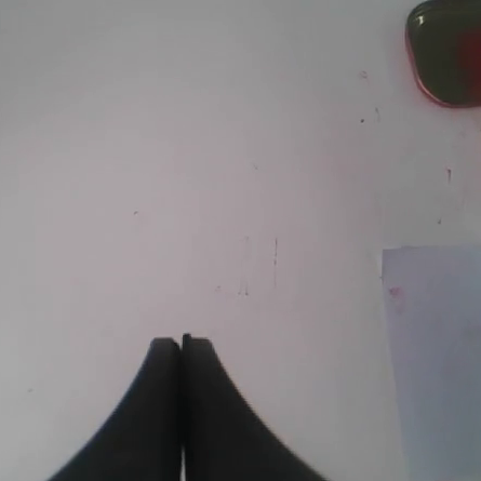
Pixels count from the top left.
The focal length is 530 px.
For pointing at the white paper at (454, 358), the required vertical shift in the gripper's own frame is down.
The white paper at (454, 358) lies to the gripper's right.
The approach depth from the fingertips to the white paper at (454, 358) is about 7.3 in.
